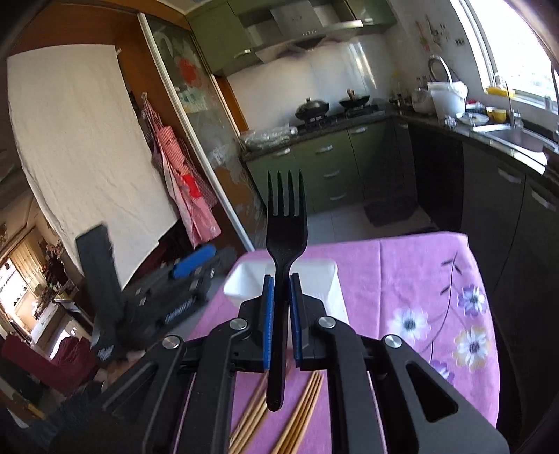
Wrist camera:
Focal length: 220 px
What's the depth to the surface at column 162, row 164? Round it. roughly 45 inches
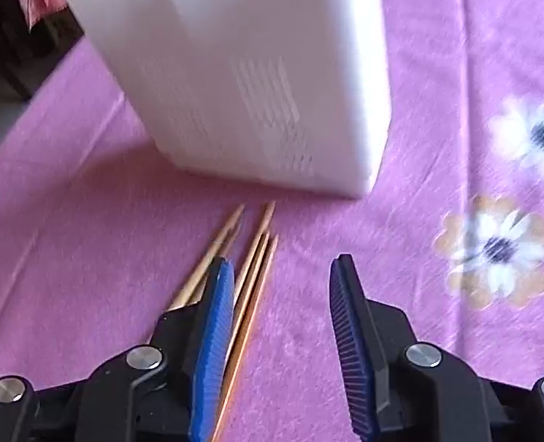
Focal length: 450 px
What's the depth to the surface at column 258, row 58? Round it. roughly 7 inches
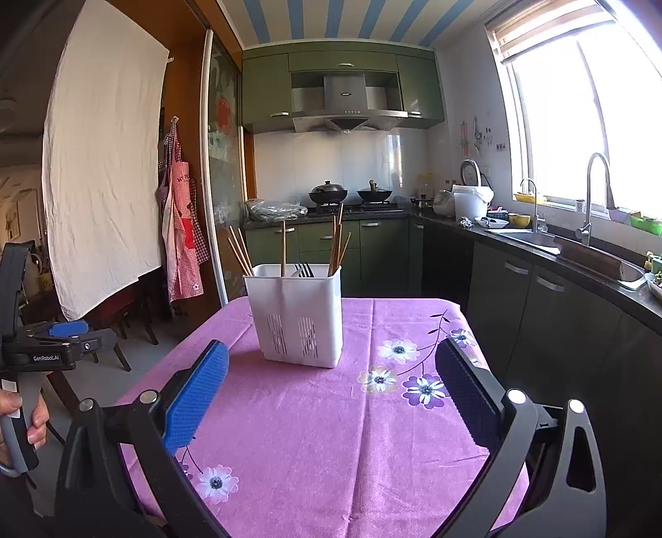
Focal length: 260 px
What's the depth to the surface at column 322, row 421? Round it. roughly 11 inches
